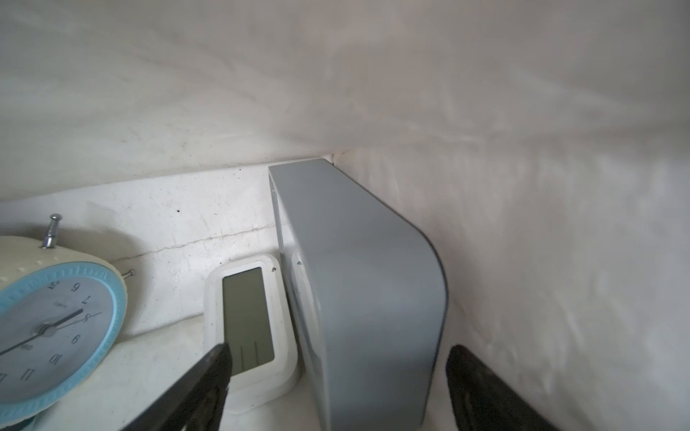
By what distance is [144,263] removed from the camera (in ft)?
0.63

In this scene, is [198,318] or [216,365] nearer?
[216,365]

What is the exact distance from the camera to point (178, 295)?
7.58 inches

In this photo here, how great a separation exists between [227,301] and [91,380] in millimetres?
91

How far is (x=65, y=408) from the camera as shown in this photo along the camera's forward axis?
146 millimetres

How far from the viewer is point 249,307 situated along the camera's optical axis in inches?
7.01

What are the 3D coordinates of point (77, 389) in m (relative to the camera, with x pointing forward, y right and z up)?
(0.152, -0.164, -0.102)

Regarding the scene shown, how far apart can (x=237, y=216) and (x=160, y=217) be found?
56 mm

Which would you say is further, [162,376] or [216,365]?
[162,376]

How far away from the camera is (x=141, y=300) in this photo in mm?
187

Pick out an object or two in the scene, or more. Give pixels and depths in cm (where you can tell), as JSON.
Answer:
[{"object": "small white digital clock", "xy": [248, 317], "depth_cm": 17.3}, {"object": "grey alarm clock", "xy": [358, 269]}]

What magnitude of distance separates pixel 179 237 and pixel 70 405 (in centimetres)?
10.9

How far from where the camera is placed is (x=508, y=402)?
2.55 inches

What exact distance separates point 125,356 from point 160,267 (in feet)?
0.19

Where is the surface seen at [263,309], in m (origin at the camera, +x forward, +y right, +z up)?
(0.178, -0.054, -0.064)

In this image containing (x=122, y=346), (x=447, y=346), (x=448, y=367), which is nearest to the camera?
(x=448, y=367)

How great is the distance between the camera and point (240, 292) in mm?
184

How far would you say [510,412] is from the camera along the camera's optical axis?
0.06 meters
